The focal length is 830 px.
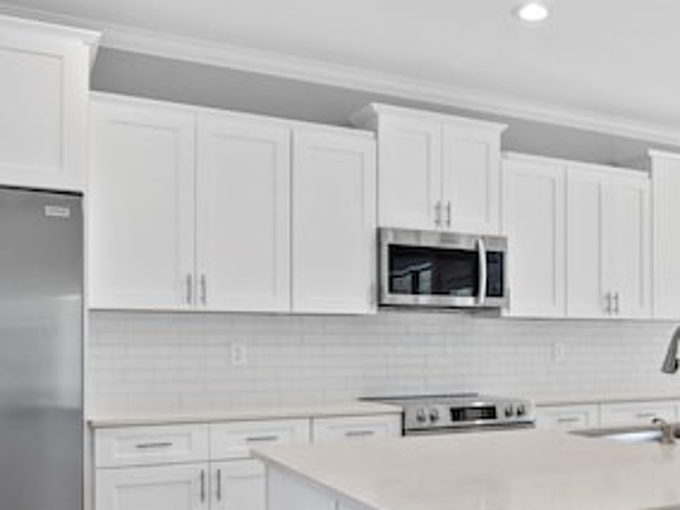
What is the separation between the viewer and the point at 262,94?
14.4 feet

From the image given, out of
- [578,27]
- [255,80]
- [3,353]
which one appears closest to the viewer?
[3,353]

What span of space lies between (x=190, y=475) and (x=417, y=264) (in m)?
1.51

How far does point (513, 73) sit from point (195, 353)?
2.18 meters

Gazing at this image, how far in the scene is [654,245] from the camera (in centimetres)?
490

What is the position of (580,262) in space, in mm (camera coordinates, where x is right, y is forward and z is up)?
(1406, 4684, -39)

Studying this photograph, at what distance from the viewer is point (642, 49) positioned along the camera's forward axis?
3.93 m

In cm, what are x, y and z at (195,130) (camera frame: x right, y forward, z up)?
(-61, 389, 54)

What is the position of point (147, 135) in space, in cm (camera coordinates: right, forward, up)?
(-80, 382, 50)

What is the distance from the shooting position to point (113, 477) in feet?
11.2

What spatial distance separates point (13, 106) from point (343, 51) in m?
1.56

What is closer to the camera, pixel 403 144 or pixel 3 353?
pixel 3 353

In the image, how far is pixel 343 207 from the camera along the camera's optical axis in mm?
4114

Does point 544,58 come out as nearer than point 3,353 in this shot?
No

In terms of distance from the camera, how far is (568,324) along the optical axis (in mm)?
5015

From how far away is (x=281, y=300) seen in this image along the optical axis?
397 centimetres

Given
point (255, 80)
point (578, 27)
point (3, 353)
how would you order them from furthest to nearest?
point (255, 80)
point (578, 27)
point (3, 353)

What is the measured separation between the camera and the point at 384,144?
166 inches

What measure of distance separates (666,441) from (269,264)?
6.89 ft

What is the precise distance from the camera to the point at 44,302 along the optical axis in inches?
126

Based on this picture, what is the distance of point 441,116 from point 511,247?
82 centimetres

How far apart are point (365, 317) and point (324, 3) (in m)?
1.61

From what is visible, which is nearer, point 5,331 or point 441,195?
point 5,331
